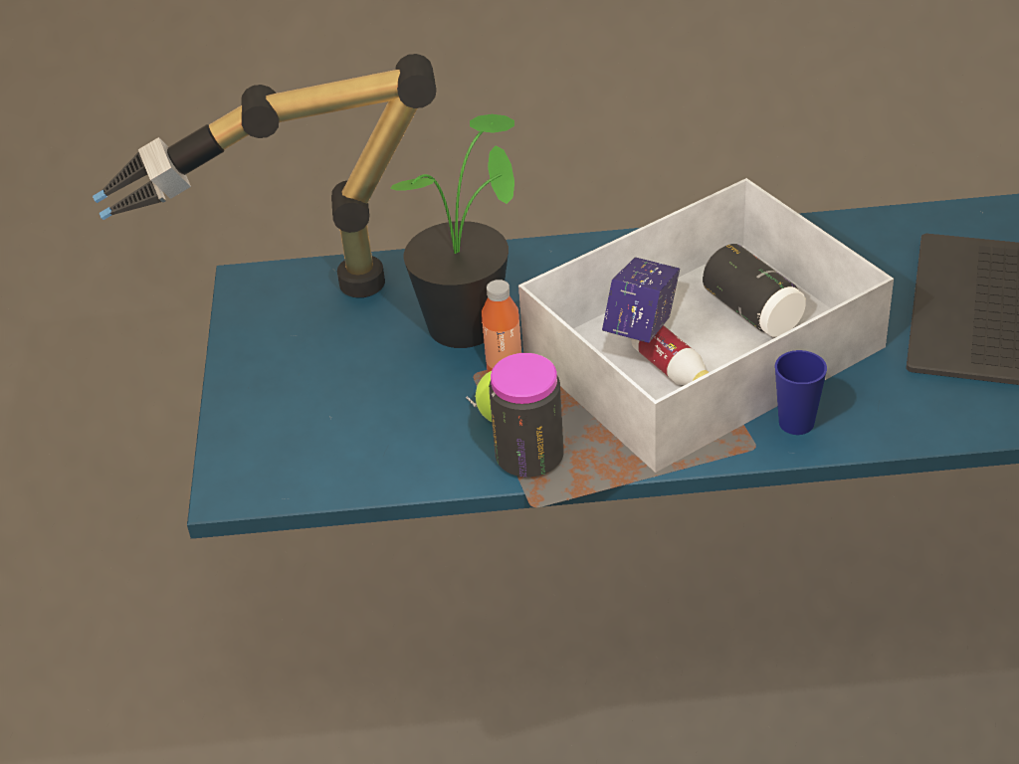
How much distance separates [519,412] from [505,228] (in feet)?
5.628

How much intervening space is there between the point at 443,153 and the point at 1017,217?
177.4 cm

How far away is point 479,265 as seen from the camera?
2214mm

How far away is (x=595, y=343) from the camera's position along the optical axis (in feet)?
7.456

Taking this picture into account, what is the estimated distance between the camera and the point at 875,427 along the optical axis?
2.118m

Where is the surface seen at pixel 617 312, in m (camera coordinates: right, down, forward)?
(0.142, -0.091, 2.135)

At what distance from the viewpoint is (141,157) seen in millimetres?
2236

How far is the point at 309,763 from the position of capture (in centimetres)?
262.3

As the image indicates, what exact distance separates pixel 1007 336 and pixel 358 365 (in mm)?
895

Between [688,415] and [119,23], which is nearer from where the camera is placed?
[688,415]

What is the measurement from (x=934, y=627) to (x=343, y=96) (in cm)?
136.0

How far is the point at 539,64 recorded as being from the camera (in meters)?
4.201

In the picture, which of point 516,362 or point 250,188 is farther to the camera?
point 250,188

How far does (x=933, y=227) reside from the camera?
242.9cm

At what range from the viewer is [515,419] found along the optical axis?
6.610 feet

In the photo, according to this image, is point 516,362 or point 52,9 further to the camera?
point 52,9

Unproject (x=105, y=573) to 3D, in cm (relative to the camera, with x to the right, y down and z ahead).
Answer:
(-73.7, 35.0, 296.1)
